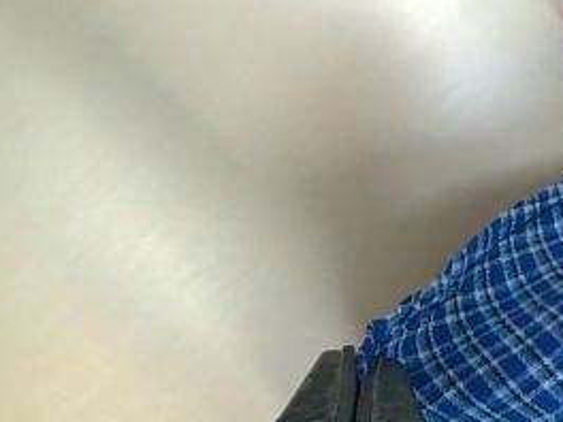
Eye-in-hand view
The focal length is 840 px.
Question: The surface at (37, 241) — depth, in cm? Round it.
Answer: About 21 centimetres.

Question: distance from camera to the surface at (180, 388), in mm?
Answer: I'd say 216 millimetres.

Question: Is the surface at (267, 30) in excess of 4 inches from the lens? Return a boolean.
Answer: true

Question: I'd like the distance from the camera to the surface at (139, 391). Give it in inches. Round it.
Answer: Maybe 9 inches.

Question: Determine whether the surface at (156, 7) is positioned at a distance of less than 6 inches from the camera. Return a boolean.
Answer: false

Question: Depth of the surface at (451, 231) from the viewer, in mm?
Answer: 204 millimetres.

